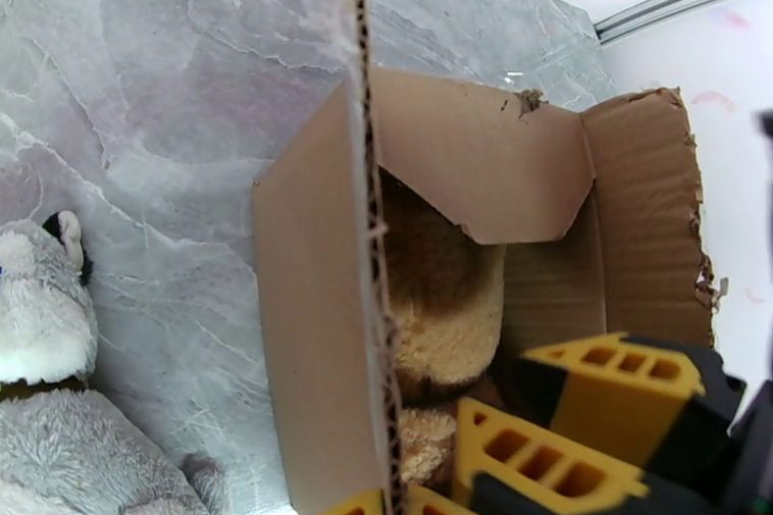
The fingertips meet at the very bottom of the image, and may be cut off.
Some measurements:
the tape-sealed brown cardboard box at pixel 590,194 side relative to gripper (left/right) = right
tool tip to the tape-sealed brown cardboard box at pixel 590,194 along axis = 14.1 cm
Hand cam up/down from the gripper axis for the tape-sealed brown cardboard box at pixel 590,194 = up
